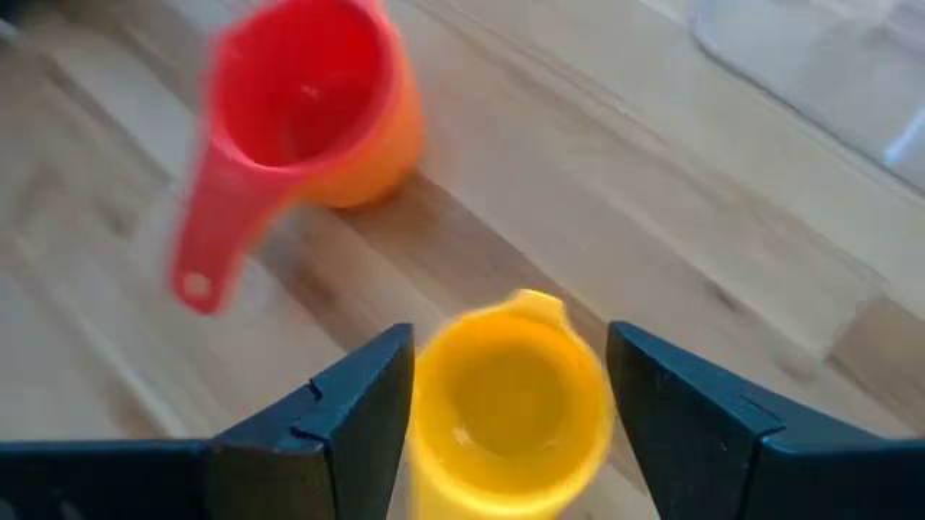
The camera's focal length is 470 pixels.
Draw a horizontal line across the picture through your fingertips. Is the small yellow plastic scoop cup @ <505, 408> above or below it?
below
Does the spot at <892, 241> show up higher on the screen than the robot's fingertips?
yes
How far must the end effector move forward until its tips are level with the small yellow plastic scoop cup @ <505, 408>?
67 millimetres
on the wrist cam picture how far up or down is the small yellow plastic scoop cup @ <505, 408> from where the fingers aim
down 71 millimetres
